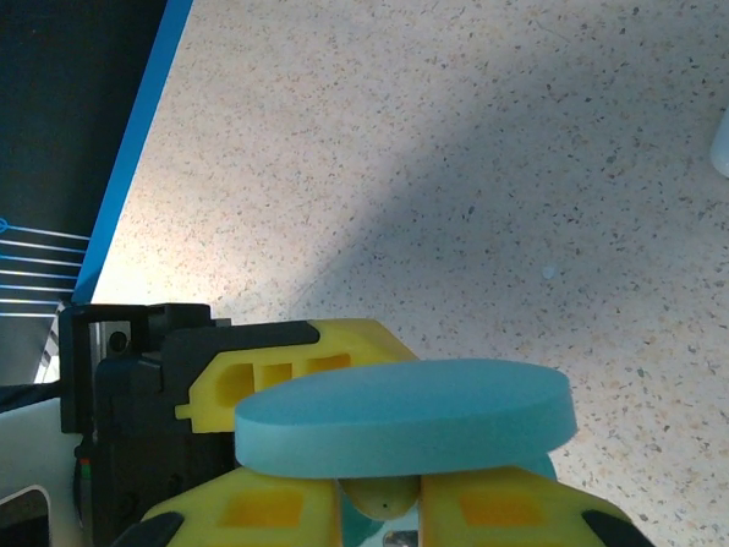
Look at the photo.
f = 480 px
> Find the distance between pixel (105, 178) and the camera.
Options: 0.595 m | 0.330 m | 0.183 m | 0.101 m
0.595 m
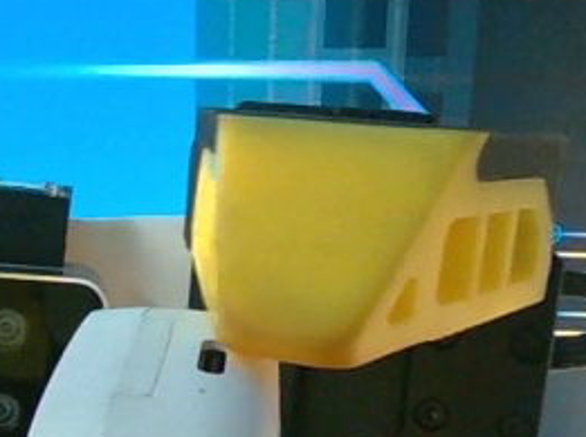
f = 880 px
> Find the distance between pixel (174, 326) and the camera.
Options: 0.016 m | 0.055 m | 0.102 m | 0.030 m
0.102 m
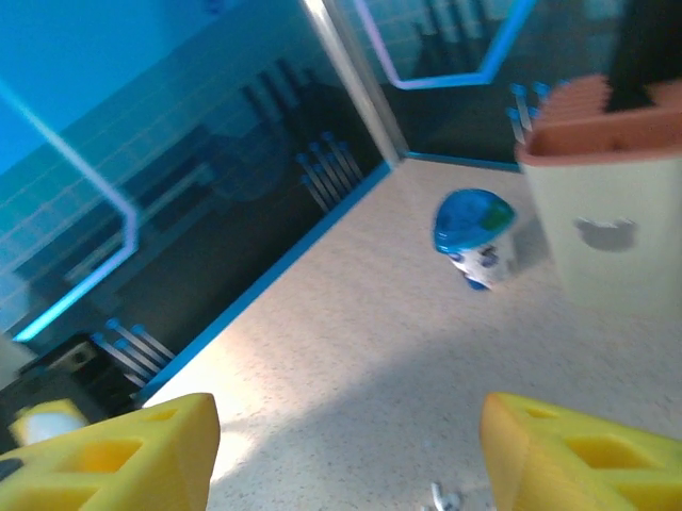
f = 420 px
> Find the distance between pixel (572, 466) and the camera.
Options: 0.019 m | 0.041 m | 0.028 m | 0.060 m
0.060 m
